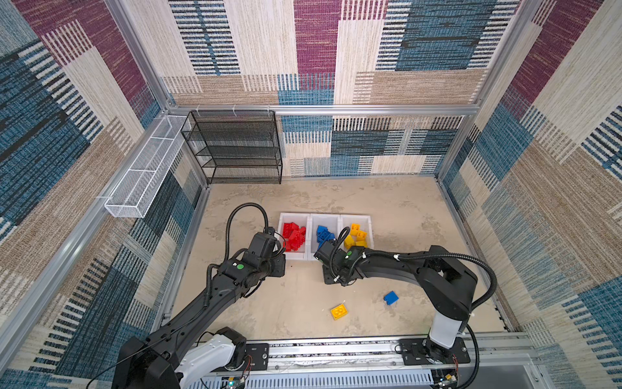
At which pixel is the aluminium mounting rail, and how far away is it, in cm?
(351, 364), 73.9 cm
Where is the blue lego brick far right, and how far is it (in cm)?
(391, 297), 85.2 cm
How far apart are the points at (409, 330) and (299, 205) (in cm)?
64.2
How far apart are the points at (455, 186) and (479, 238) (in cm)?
26.9
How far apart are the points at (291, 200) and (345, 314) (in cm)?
54.4
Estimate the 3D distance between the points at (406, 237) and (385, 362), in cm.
46.0
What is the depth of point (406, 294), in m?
0.868
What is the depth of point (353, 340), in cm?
78.8
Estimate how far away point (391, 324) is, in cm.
81.0
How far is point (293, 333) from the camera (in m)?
0.794
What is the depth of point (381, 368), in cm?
73.3
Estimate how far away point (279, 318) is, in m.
0.821
